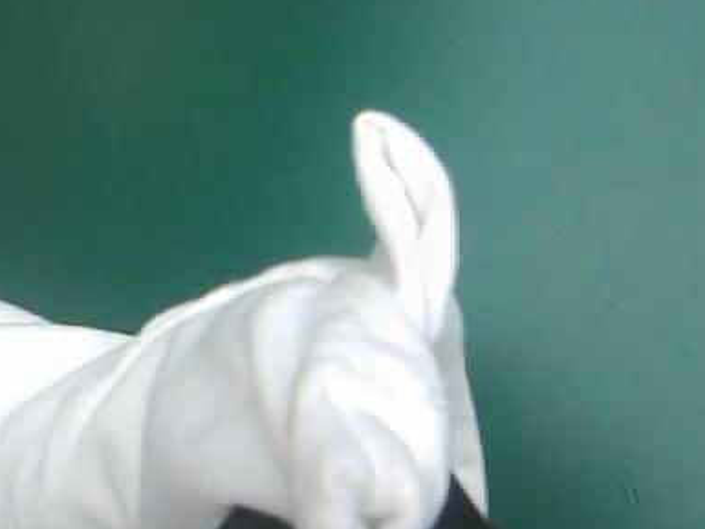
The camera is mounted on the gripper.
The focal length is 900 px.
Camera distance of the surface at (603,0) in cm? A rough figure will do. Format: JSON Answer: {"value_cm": 27}
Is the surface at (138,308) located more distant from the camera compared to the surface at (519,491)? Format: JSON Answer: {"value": true}
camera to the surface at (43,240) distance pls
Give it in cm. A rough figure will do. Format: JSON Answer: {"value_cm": 29}
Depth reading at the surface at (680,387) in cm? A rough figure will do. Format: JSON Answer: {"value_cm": 24}
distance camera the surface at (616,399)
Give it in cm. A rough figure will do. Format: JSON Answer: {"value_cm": 24}
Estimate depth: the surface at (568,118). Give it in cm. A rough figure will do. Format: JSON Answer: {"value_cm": 27}
